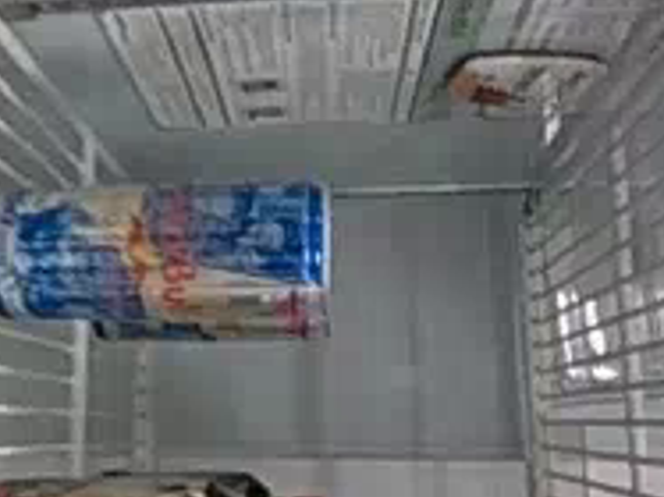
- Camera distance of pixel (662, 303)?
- 0.350 meters
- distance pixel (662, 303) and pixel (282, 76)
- 0.201 meters
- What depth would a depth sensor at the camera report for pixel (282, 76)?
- 0.385 meters
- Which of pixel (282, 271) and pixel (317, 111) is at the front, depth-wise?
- Pixel (282, 271)
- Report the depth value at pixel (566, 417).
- 0.497 meters
